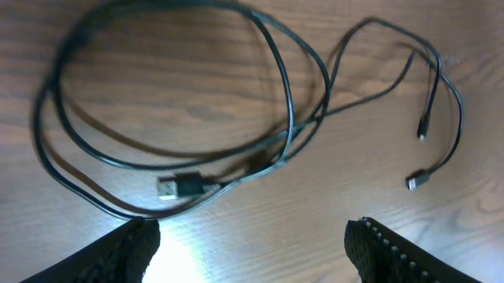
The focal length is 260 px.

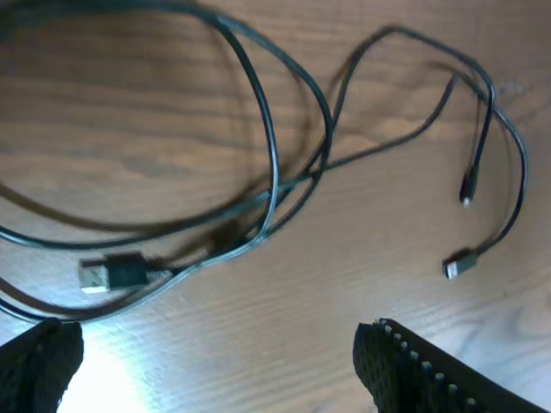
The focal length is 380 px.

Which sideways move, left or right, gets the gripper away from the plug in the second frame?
Left

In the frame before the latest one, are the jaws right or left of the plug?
Left

